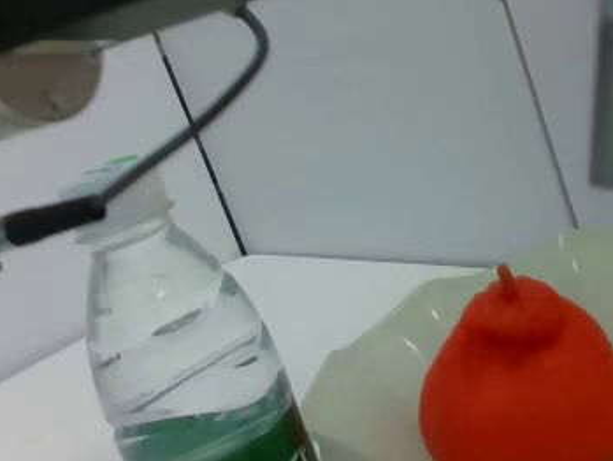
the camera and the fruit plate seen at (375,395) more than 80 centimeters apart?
No

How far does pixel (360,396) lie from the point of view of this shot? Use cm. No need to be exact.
45 centimeters

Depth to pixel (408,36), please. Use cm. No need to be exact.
64 centimeters

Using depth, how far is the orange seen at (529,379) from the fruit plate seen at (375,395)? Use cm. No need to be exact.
8 centimeters

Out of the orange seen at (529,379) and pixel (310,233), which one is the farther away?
Pixel (310,233)

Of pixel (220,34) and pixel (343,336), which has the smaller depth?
Pixel (343,336)

